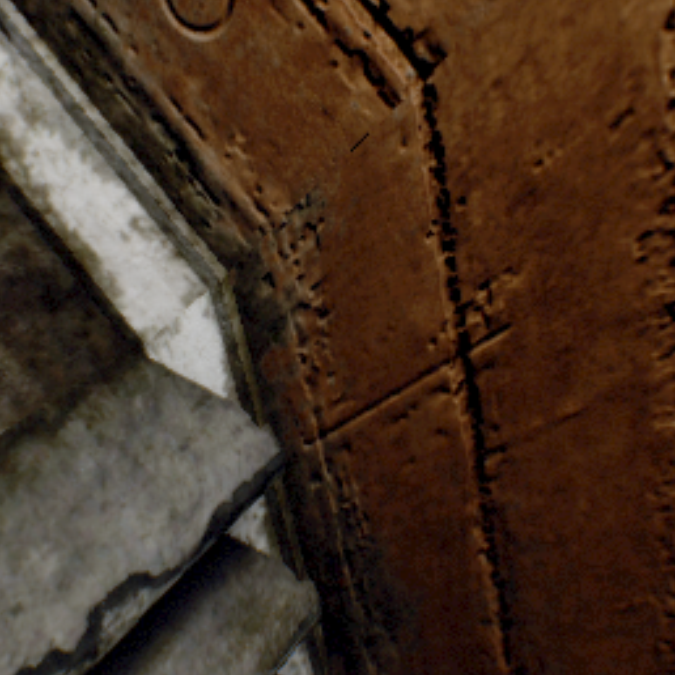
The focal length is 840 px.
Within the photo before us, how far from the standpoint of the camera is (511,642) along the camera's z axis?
1.24 meters

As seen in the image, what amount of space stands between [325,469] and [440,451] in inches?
8.8

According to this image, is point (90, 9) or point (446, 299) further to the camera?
point (90, 9)

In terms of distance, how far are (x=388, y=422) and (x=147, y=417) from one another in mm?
341

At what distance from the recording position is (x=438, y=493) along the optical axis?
118cm

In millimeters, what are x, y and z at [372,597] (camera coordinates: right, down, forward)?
(55, 409, 1379)

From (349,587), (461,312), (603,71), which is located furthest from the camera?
(349,587)

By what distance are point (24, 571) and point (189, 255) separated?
0.46 metres

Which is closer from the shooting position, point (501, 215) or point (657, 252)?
point (657, 252)

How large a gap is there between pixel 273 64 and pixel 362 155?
0.51ft

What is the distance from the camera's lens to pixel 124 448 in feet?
3.80

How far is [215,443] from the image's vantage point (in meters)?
1.24

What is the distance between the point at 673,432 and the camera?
924 millimetres

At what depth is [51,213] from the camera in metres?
1.21

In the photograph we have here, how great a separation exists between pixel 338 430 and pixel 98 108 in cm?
58

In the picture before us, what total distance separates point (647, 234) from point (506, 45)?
23 cm

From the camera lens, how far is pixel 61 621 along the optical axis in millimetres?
1025

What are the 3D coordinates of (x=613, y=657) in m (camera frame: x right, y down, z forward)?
(0.36, 0.41, 1.14)

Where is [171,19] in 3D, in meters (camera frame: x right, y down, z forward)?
(-0.21, -0.40, 1.02)

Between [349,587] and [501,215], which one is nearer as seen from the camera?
[501,215]

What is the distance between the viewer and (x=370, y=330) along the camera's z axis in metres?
1.10

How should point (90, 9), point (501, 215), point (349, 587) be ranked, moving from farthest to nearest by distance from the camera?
1. point (349, 587)
2. point (90, 9)
3. point (501, 215)

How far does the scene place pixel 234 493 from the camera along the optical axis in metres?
1.24
